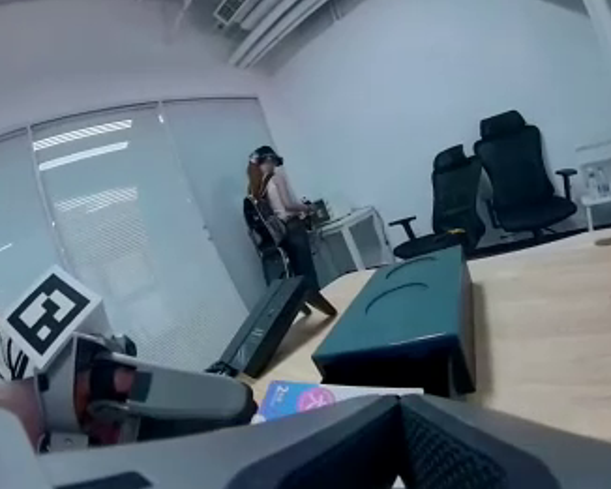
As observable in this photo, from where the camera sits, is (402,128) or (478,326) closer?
(478,326)

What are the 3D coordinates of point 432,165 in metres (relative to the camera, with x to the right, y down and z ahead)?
(1.062, -0.708, 2.252)

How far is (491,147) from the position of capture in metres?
1.73

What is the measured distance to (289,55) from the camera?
2969 millimetres

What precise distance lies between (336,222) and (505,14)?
2265mm

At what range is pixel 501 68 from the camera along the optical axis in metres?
1.60

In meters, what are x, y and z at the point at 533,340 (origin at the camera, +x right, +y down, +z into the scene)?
(0.224, 0.099, 0.215)

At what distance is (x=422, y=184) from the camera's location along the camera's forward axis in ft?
7.78

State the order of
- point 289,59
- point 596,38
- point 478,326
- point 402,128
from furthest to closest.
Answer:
1. point 289,59
2. point 402,128
3. point 596,38
4. point 478,326

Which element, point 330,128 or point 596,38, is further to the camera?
point 330,128

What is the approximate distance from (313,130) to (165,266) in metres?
1.95

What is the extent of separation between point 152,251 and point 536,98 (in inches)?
125.37

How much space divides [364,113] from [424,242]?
1.44 metres

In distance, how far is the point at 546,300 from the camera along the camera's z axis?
0.25 m

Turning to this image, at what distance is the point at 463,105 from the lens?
1.90 m

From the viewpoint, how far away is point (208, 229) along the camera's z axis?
2658 mm

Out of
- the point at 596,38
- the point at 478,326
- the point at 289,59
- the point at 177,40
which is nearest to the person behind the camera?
the point at 478,326

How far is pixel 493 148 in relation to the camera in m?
1.72

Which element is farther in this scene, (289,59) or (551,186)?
(289,59)

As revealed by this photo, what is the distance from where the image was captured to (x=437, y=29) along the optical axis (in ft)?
6.03

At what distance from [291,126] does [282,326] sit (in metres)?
3.11

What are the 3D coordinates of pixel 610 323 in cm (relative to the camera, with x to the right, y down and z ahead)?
(28.4, 7.7, 16.3)

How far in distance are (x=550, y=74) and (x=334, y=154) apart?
2.10 metres
